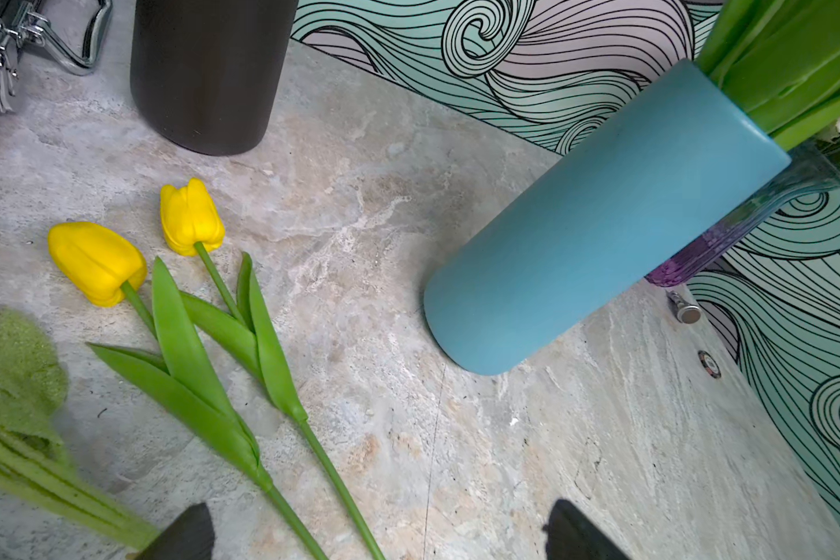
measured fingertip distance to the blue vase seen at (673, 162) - 20.7 cm.
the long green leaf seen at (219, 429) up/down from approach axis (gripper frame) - Down 6.2 cm.
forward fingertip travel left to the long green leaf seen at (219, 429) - 8.9 cm.
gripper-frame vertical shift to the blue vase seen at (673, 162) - Up 5.5 cm.
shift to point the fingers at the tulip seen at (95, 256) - Left 14.7 cm, up 1.3 cm.
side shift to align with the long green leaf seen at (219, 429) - Left 8.3 cm.
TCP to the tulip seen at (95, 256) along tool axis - 12.6 cm.
